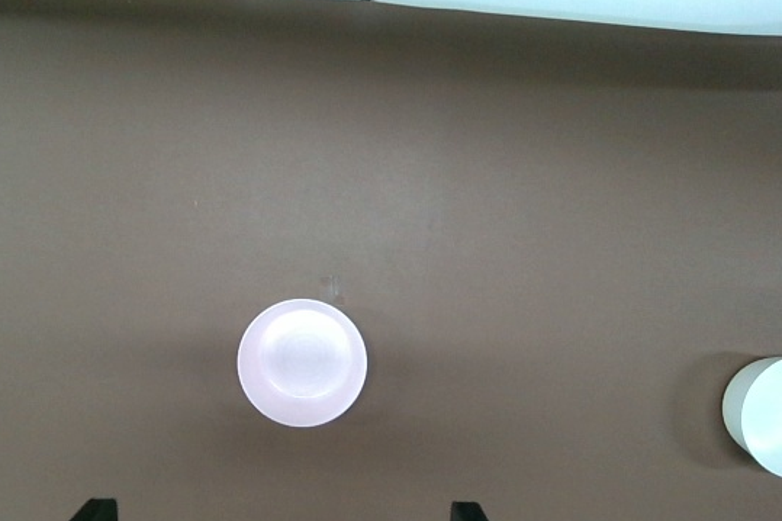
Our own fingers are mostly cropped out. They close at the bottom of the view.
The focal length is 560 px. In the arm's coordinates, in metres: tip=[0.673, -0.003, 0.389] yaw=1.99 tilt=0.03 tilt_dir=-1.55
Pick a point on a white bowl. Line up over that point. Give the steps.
White bowl: at (303, 350)
Going straight down, the gripper lands at: (322, 331)
Error right in the picture ≈ -0.019 m
Error up in the picture ≈ -0.019 m
Picture right, in the arm's axes = (cos(yaw), sin(yaw)) = (cos(1.99), sin(1.99)) = (-0.407, 0.913)
Picture up, in the arm's axes = (-sin(yaw), cos(yaw)) = (-0.913, -0.407)
Move = error right × picture right + error up × picture up = -0.019 × (-0.407, 0.913) + (-0.019) × (-0.913, -0.407) = (0.025, -0.010) m
Target = tip + move = (0.673, -0.003) + (0.025, -0.010) = (0.698, -0.013) m
Distance to move = √(0.025² + (-0.010)²) = 0.027 m
Lined up before the move (within 0.02 m)? 0.027 ≥ 0.02, so no
